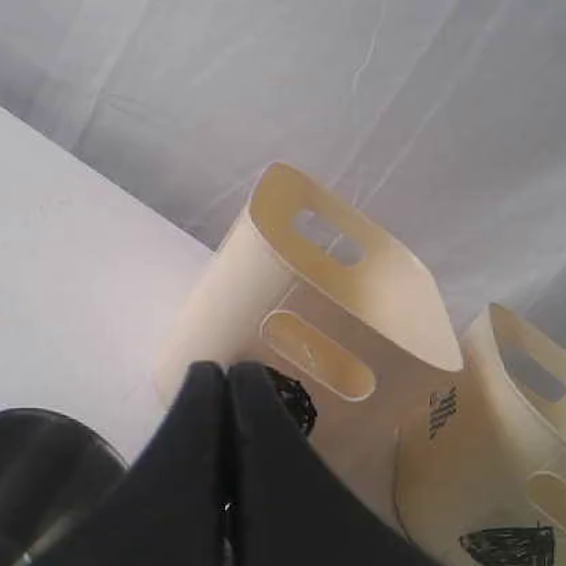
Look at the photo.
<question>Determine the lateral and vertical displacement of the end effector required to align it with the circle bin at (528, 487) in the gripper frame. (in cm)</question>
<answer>It's 20.9 cm to the right and 25.2 cm down.</answer>
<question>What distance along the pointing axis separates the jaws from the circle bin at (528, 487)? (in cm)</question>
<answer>It's 27.1 cm.</answer>
